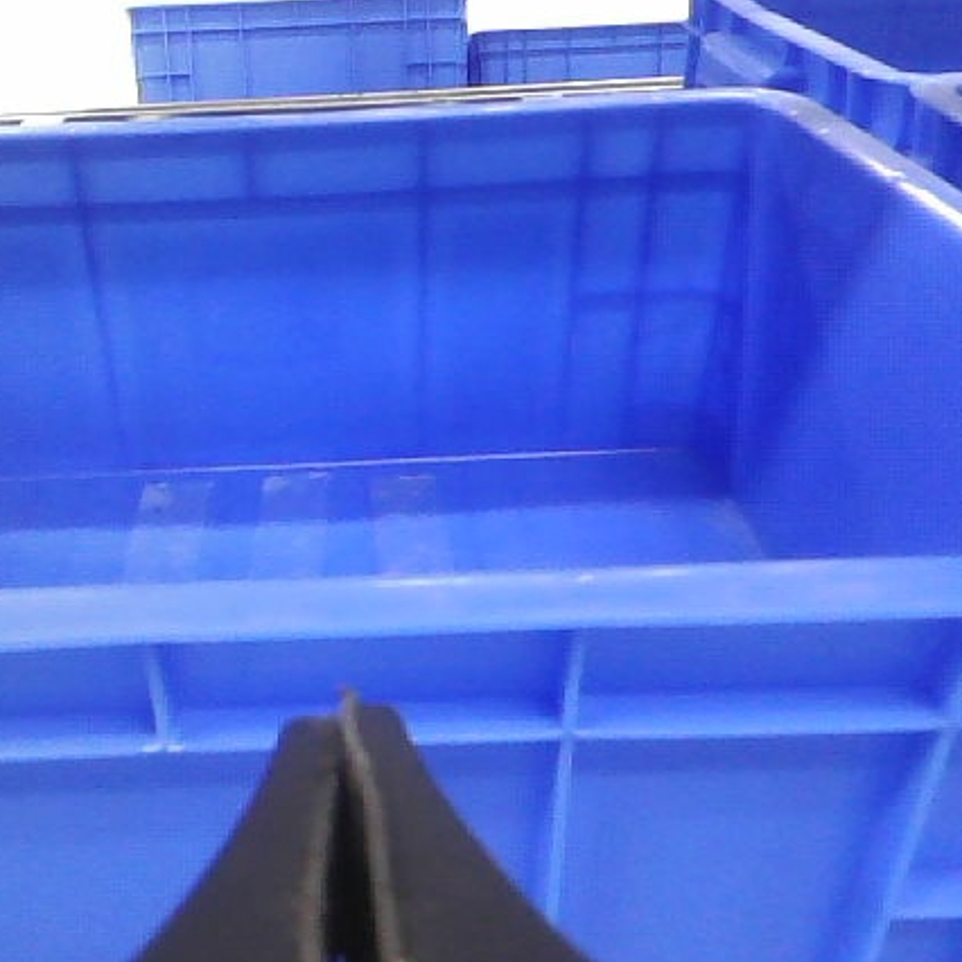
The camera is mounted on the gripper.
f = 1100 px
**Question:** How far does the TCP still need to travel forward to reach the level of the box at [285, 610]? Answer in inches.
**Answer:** 2.0

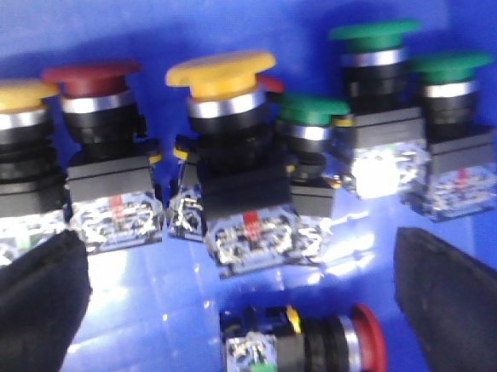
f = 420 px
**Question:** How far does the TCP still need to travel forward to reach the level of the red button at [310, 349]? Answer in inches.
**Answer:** 2.5

